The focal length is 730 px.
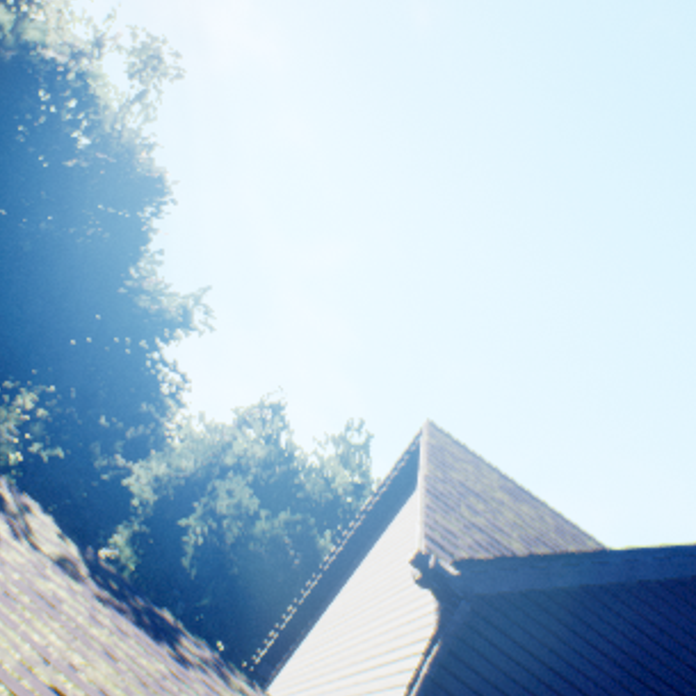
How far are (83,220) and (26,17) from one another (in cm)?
975

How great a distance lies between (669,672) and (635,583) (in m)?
0.89

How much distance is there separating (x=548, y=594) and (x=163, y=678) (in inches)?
182

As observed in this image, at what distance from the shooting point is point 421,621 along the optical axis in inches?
349

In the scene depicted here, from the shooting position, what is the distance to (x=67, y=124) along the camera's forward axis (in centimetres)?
3376

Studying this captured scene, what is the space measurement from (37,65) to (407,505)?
2711cm

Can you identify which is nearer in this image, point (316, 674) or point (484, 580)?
point (484, 580)

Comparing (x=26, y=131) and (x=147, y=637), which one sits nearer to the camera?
(x=147, y=637)

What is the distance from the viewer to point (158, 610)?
474 inches

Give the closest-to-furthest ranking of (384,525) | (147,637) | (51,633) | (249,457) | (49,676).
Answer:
(49,676)
(51,633)
(147,637)
(384,525)
(249,457)

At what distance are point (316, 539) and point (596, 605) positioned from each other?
34102 millimetres

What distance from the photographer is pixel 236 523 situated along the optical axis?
40.6m

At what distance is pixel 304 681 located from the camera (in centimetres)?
1315

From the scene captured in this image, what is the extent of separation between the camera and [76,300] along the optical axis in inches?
1407

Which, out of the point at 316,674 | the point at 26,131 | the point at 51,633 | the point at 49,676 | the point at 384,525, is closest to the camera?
the point at 49,676

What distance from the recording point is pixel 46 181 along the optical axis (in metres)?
32.2

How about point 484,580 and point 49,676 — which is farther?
point 484,580

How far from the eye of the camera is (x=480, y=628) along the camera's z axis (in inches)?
331

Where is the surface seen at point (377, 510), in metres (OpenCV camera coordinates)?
(0.56, 3.16, 15.77)

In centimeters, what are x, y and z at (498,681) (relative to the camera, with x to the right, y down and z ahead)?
(151, 330, 824)

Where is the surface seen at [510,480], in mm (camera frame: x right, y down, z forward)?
(3098, 2415, 14988)

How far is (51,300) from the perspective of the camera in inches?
1533

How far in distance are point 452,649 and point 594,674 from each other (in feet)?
5.21
